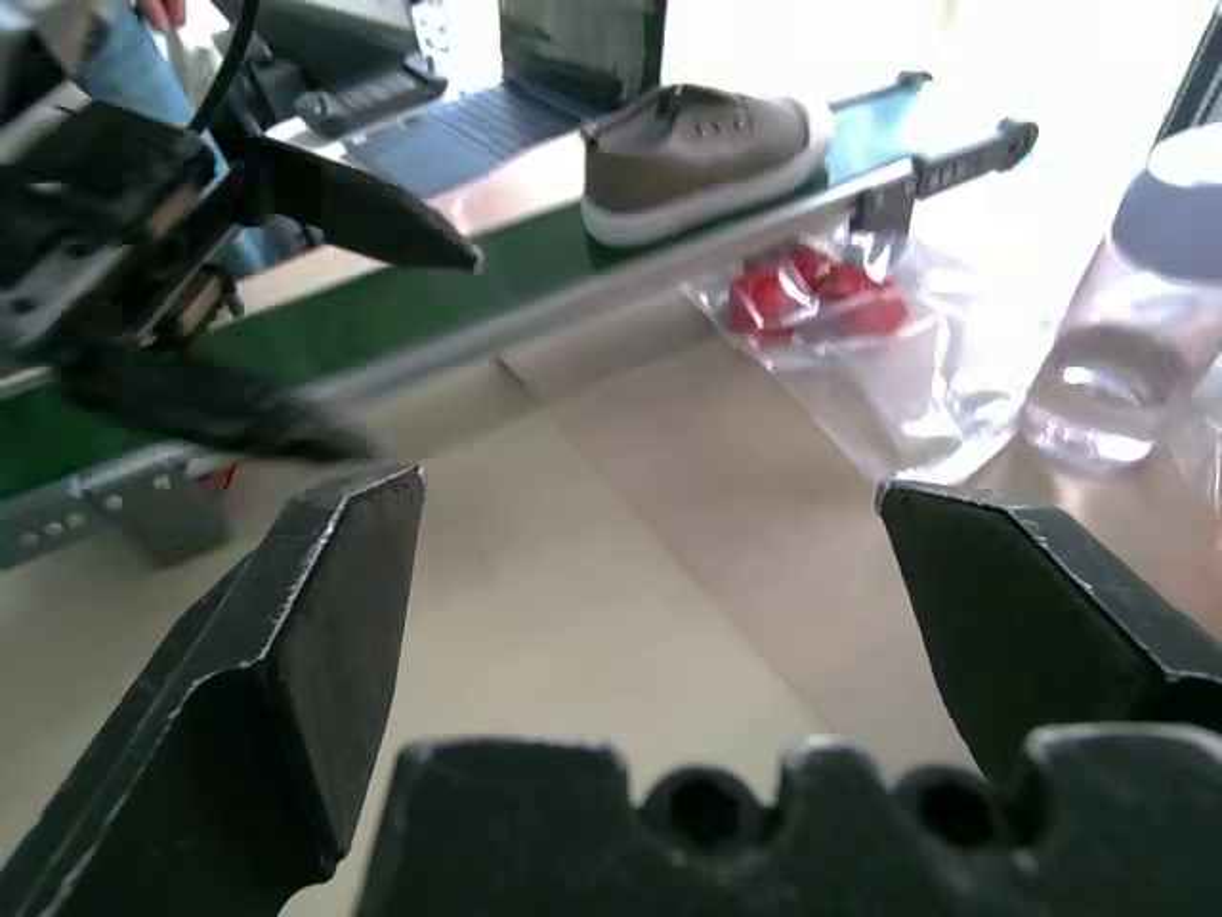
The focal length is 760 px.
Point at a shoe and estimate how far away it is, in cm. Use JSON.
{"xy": [694, 153], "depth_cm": 38.1}
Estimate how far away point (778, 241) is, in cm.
42.6
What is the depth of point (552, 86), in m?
0.888
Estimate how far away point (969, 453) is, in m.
0.380
